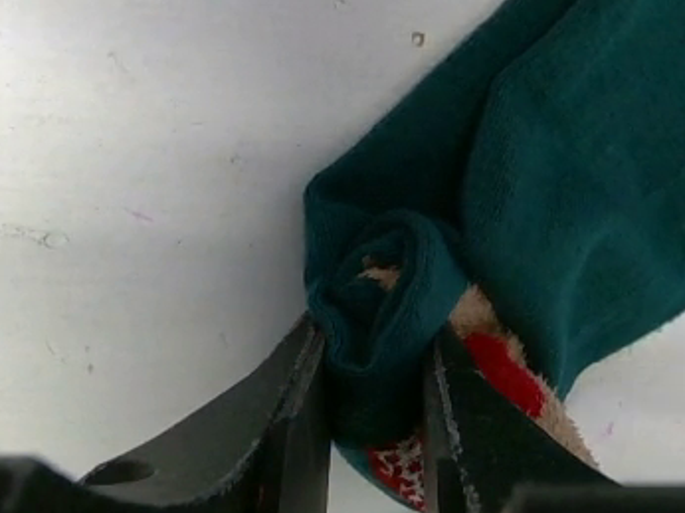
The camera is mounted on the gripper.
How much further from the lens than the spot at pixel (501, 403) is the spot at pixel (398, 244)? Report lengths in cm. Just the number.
4.2
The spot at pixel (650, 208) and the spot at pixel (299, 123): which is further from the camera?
spot at pixel (650, 208)
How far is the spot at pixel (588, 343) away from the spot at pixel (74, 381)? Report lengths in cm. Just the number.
11.4
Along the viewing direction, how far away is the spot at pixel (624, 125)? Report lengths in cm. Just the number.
15.9
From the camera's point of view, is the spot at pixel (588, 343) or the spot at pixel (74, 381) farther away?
spot at pixel (588, 343)
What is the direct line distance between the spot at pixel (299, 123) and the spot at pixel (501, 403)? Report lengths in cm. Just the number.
6.9
